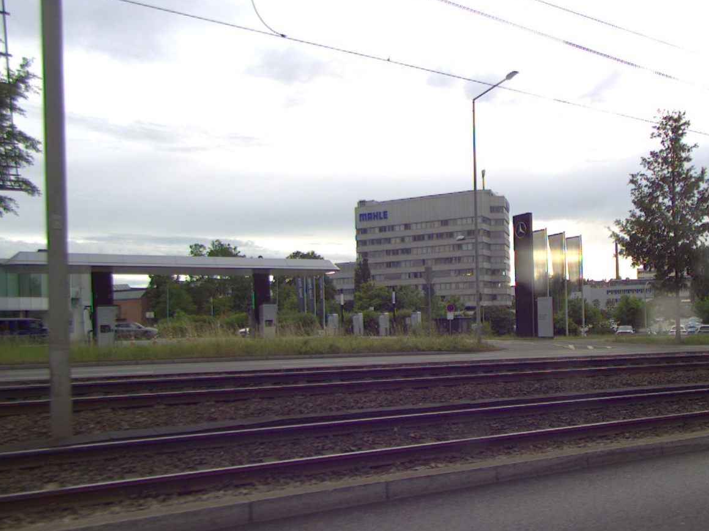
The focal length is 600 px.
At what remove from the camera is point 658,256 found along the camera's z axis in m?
33.5

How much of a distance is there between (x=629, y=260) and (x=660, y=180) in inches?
195

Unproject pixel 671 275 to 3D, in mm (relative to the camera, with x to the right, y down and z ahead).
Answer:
(18622, 524, 33546)

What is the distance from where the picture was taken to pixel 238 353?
21.6 m

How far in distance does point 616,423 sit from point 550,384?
9.81 feet

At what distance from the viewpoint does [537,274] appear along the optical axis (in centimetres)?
4492

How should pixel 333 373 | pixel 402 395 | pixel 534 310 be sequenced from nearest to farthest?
1. pixel 402 395
2. pixel 333 373
3. pixel 534 310

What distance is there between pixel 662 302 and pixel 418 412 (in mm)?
31274

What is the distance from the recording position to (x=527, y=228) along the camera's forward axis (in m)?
39.8

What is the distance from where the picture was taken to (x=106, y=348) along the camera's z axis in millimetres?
20374

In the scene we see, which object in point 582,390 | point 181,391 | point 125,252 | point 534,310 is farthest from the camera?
point 534,310

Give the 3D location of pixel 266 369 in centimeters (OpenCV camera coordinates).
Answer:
(-168, 196, 1191)

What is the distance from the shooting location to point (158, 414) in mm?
7832

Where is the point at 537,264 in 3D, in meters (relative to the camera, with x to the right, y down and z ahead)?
(14.02, -0.13, 44.96)

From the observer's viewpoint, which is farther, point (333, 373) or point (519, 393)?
point (333, 373)

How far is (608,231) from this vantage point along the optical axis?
34.8 meters

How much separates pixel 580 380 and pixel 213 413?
6.73 metres

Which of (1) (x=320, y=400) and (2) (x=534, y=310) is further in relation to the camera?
(2) (x=534, y=310)

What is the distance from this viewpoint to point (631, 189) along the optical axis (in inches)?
1454

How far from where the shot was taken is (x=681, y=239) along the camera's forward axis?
3139 cm

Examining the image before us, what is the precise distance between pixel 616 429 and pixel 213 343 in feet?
55.0

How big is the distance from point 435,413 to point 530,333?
31.3 meters
